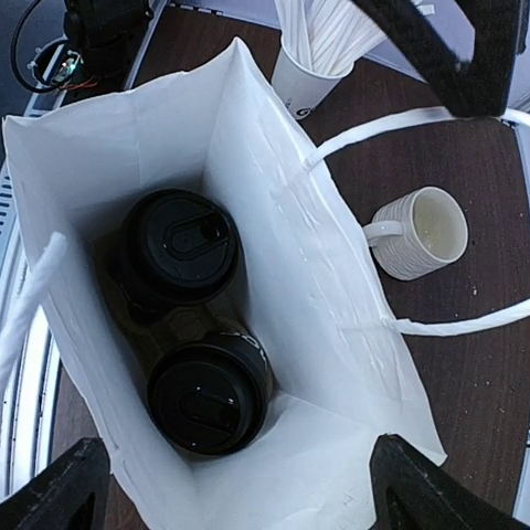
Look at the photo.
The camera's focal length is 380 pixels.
How far ahead along the tool axis is the paper bag seen at column 339, row 276 from the TCP?
Answer:
Around 8.7 centimeters
The paper bag seen at column 339, row 276 is to the right of the end effector, true?
Answer:
Yes
